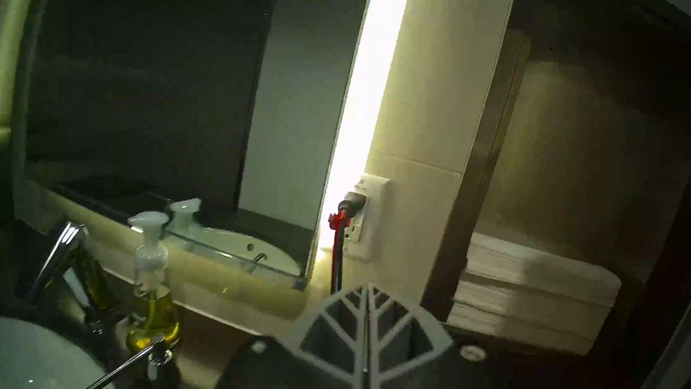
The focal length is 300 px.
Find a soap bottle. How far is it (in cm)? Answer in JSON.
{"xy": [155, 311], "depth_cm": 38.4}
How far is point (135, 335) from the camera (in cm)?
37.6
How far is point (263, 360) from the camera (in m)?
0.074
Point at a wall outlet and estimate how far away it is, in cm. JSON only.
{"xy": [361, 233], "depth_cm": 40.9}
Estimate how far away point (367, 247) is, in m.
0.413
